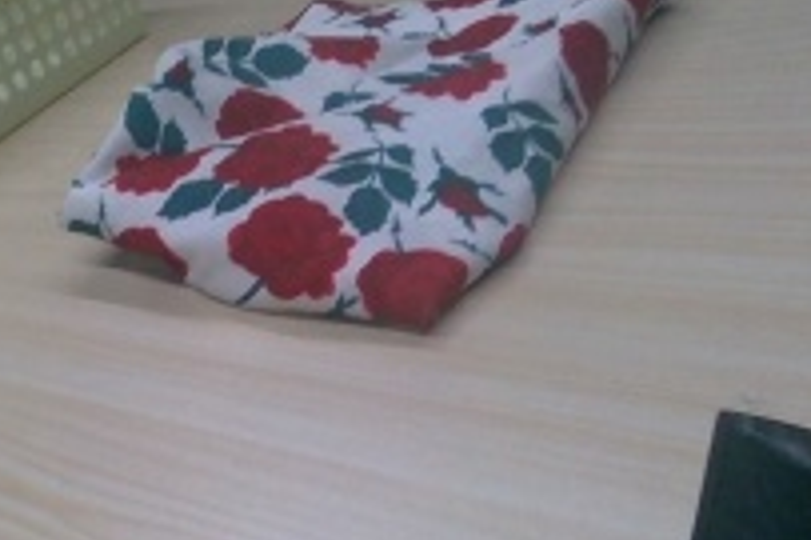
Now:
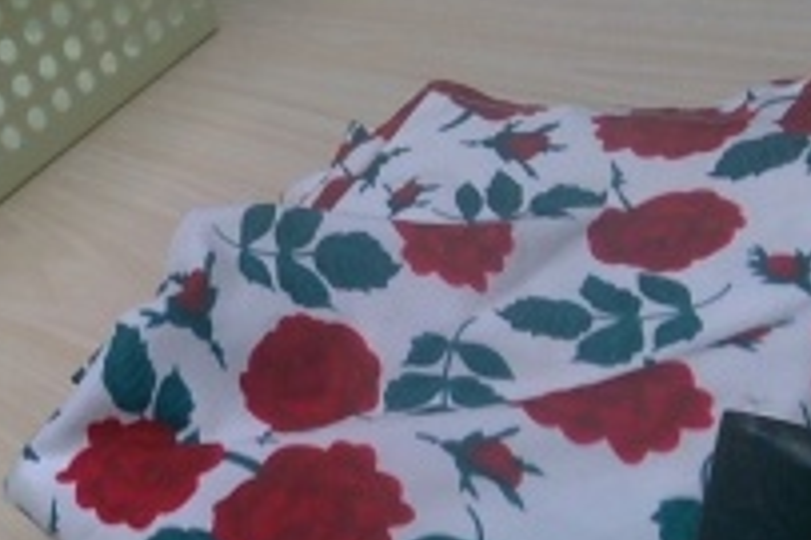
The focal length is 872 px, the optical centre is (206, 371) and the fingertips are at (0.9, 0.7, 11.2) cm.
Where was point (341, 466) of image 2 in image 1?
[290, 135]
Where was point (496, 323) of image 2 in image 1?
[375, 82]
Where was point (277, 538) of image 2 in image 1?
[257, 170]
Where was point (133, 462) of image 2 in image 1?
[153, 166]
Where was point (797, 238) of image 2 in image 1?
[547, 14]
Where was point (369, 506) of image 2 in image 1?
[312, 146]
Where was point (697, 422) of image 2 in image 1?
[499, 76]
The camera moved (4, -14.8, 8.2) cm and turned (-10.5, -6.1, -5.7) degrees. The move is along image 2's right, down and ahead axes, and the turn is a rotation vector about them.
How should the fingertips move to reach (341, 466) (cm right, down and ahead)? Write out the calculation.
Match in image 1: (290, 135)
Lens distortion: small
Corrected for the turn = (290, 135) rotated by (10.5, 6.1, 5.7) degrees = (428, -38)
Parallax in y = -38 - 466 = -504 px
Pixels from centre = -38 - 371 = -409 px
Depth = (focal length * move down - pixels from centre * move ahead) / parallax = (872 * (-14.8) - (-409) * 8.2) / (-504) = (-12905.6 - (-3353.8)) / (-504) = -9551.8 / (-504) = 19.0 cm
Right of the camera = (x - centre x) * depth / focal length = (341 - 206) * 19.0 / 872 = 2.9 cm
Down from the camera = (y - centre y) * depth / focal length = (466 - 371) * 19.0 / 872 = 2.1 cm
From the fingertips = (right, down, depth) - fingertips = (2.9, 2.1, 19.0) - (0.9, 0.7, 11.2) = (2.0, 1.4, 7.8) cm
If I closed now, would that point be between the fingertips? no
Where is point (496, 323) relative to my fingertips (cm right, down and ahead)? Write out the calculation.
Match in image 1: (375, 82)
Lens distortion: small
Corrected for the turn = (375, 82) rotated by (10.5, 6.1, 5.7) degrees = (532, -95)
Parallax in y = -95 - 323 = -418 px
Pixels from centre = -95 - 371 = -466 px
Depth = (focal length * move down - pixels from centre * move ahead) / parallax = (872 * (-14.8) - (-466) * 8.2) / (-418) = (-12905.6 - (-3821.2)) / (-418) = -9084.4 / (-418) = 21.7 cm
Right of the camera = (x - centre x) * depth / focal length = (496 - 206) * 21.7 / 872 = 7.2 cm
Down from the camera = (y - centre y) * depth / focal length = (323 - 371) * 21.7 / 872 = -1.2 cm
From the fingertips = (right, down, depth) - fingertips = (7.2, -1.2, 21.7) - (0.9, 0.7, 11.2) = (6.3, -1.9, 10.5) cm
If I closed now, would that point be between the fingertips? no
